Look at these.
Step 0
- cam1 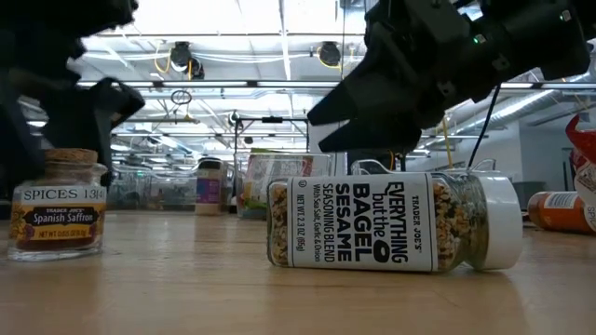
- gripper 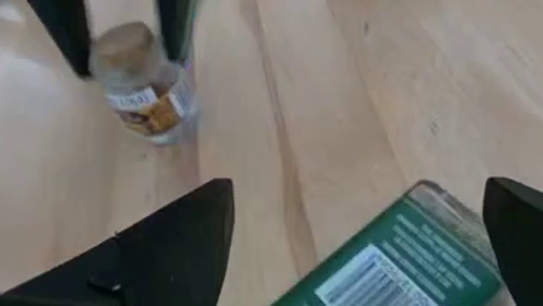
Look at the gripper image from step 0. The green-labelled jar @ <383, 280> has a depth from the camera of 14 centimetres.
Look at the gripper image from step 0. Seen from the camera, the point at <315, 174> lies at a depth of 22 centimetres.
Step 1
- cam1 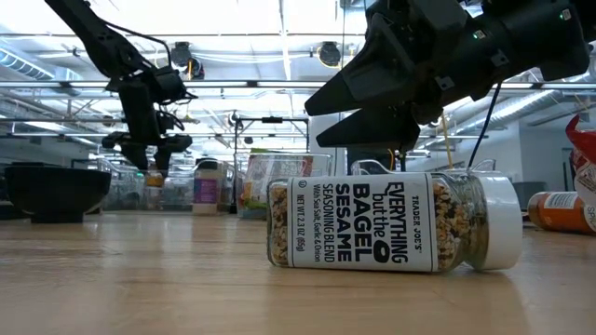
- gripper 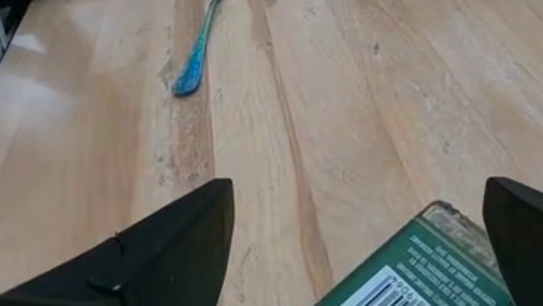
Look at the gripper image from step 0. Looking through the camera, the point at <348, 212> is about 21 centimetres away.
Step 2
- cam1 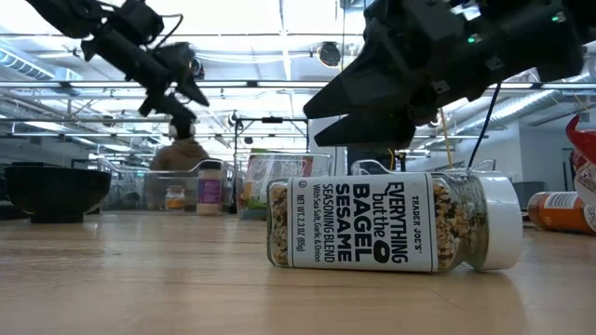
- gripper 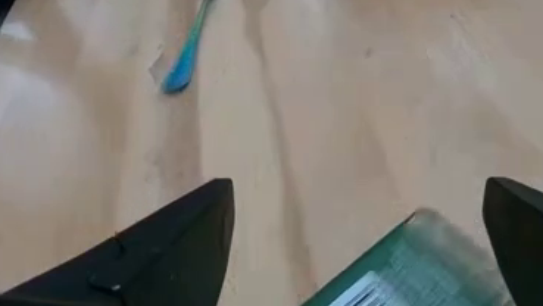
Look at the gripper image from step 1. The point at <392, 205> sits 21 centimetres from the camera.
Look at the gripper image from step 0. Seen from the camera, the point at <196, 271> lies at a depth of 9 centimetres.
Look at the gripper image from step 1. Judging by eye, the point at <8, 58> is 42 centimetres from the camera.
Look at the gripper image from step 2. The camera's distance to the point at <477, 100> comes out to 24 centimetres.
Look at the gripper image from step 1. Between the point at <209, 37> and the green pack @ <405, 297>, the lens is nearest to the green pack @ <405, 297>.
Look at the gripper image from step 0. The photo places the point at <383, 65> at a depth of 26 centimetres.
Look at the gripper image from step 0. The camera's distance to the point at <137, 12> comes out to 37 centimetres.
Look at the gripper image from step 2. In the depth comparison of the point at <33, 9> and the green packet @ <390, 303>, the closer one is the green packet @ <390, 303>.
